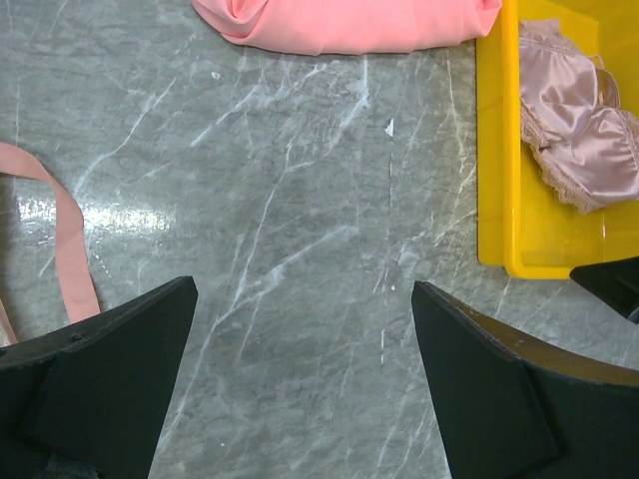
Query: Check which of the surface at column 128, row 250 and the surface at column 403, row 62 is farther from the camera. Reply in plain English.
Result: Given the surface at column 128, row 250 and the surface at column 403, row 62, the farther one from the lens is the surface at column 403, row 62.
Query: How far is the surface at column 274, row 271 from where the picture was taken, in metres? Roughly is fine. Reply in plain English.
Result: In camera coordinates, the surface at column 274, row 271 has a depth of 0.35m.
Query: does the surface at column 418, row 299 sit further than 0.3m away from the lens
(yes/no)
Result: no
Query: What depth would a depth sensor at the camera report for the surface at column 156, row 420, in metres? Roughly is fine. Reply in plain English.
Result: The z-distance from the camera to the surface at column 156, row 420 is 0.12m.
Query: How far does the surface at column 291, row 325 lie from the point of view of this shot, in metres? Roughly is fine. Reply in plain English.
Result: Along the camera's viewing axis, the surface at column 291, row 325 is 0.35m out.
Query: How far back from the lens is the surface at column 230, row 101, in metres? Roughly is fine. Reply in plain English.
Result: From where the picture was taken, the surface at column 230, row 101 is about 0.34m away.
